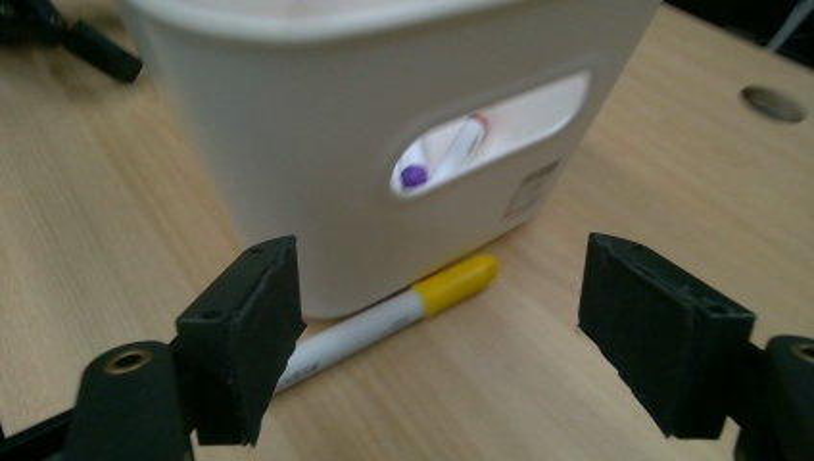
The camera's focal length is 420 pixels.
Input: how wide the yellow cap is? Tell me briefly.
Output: A gripper closing on the yellow cap needs an opening of about 1.6 centimetres.
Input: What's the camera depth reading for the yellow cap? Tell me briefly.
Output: In camera coordinates, the yellow cap has a depth of 20.1 centimetres.
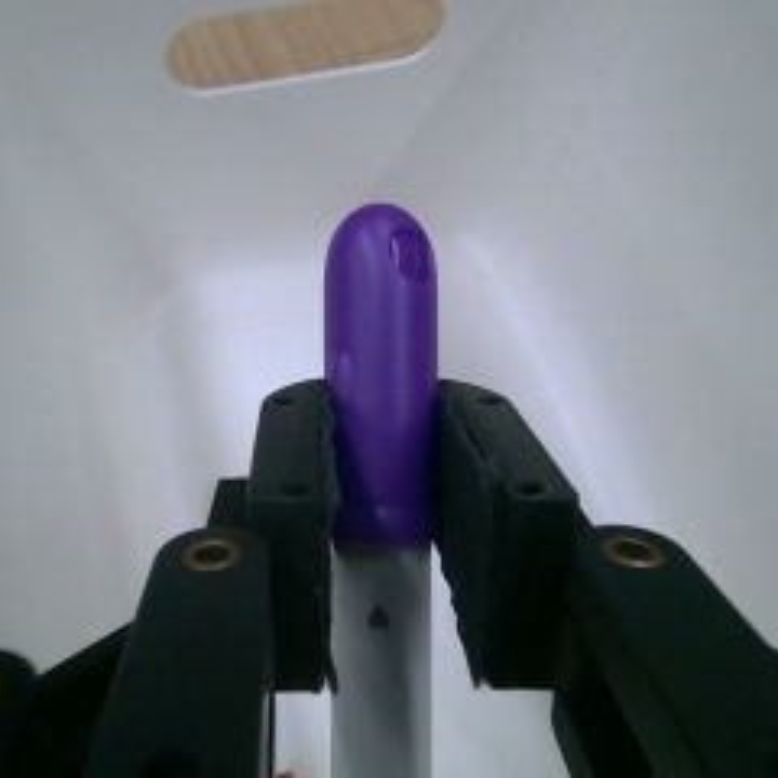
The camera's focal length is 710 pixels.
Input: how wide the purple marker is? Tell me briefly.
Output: A gripper closing on the purple marker needs an opening of about 1.6 centimetres.
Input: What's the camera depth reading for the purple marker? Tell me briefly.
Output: In camera coordinates, the purple marker has a depth of 9.9 centimetres.
